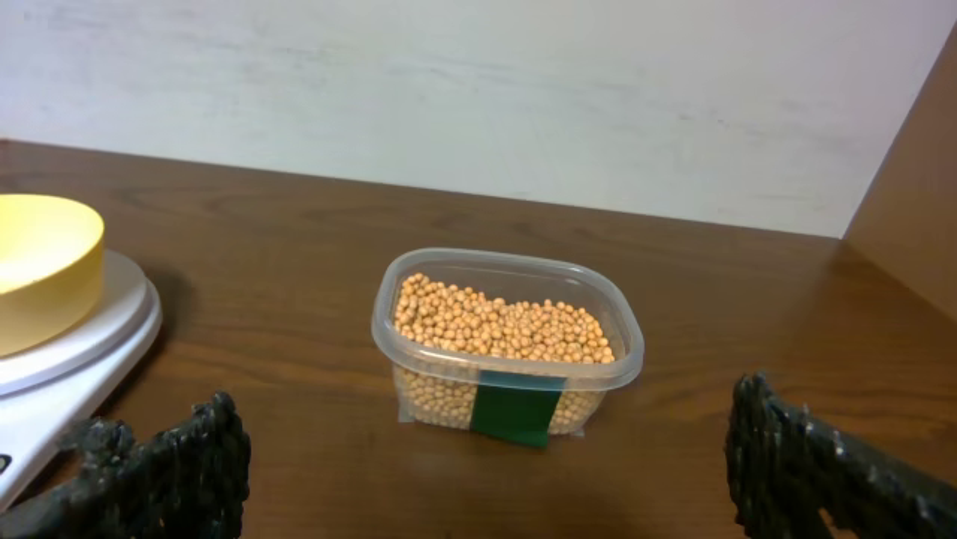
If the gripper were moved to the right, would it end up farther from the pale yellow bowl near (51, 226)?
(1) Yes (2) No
1

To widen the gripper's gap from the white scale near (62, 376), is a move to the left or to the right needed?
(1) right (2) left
1

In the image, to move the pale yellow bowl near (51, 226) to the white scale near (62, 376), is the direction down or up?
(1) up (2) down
2

